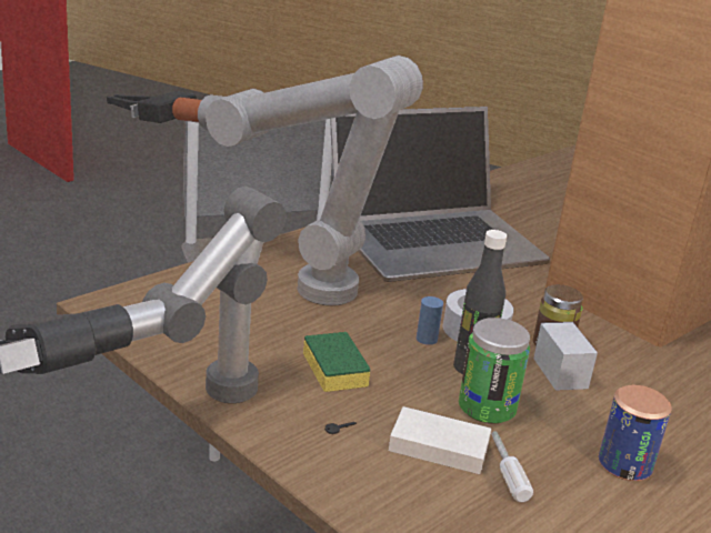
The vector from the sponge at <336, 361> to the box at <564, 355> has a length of 0.34 m.
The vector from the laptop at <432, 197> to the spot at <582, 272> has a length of 0.41 m.
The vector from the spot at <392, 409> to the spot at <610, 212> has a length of 0.54 m.
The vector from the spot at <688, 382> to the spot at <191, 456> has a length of 1.43 m.
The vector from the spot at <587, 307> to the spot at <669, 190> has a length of 0.28 m.
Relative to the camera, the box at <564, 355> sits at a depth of 1.41 m.
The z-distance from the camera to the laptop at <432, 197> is 1.97 m.
